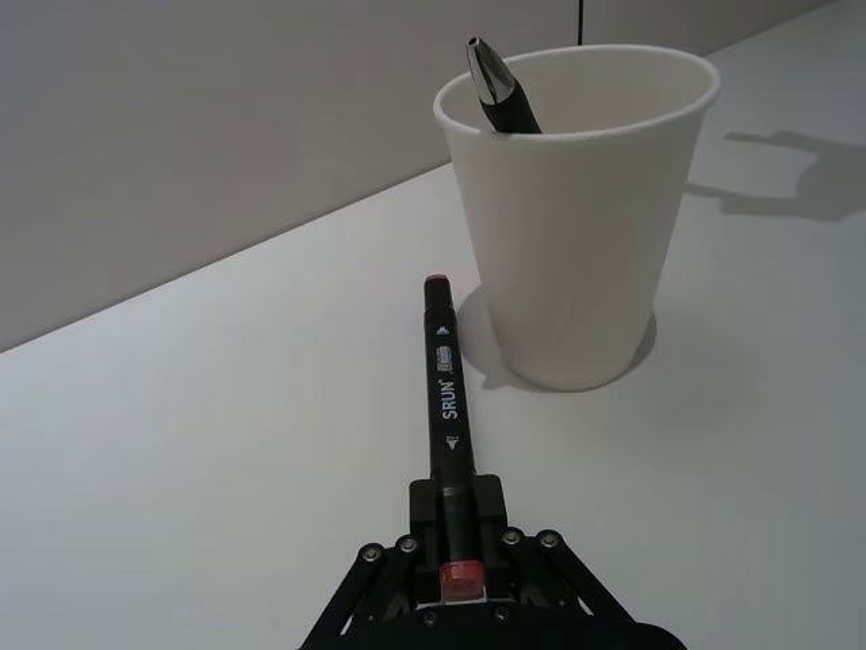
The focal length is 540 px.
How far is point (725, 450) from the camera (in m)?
0.199
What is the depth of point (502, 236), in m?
0.179
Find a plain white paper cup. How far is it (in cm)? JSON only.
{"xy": [573, 206], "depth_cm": 15.7}
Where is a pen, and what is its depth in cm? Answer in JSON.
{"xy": [504, 100], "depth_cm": 14.0}
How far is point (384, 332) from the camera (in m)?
0.277
